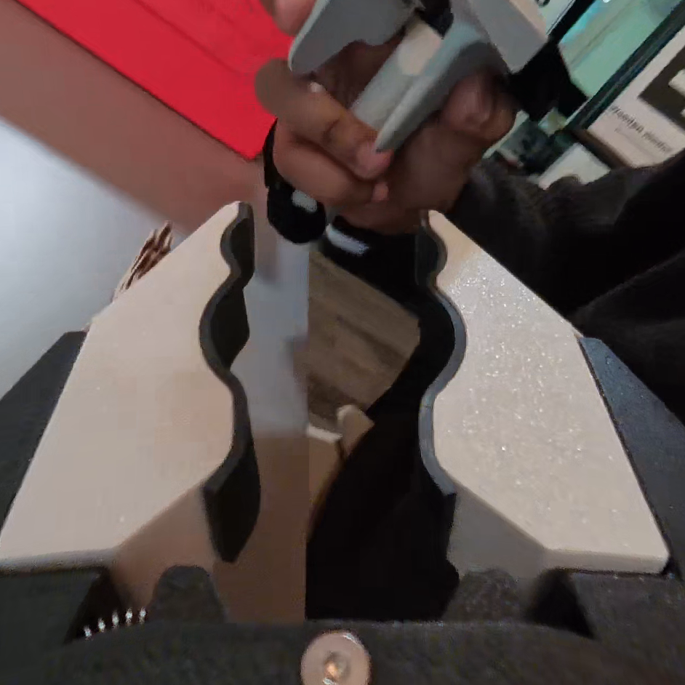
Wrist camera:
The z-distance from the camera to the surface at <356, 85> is 8.8 inches.
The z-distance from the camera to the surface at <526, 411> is 3.2 inches.
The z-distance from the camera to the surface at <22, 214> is 9.8 inches.
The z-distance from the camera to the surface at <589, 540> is 2.7 inches.
